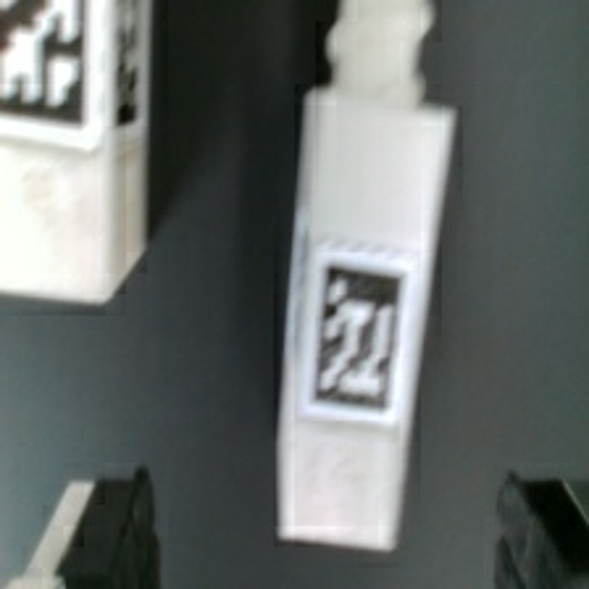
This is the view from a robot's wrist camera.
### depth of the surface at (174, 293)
12.6 centimeters.

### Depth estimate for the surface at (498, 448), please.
14.4 centimeters.

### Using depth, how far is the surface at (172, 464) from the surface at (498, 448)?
11.0 centimeters.

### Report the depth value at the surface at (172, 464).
13.3 centimeters.

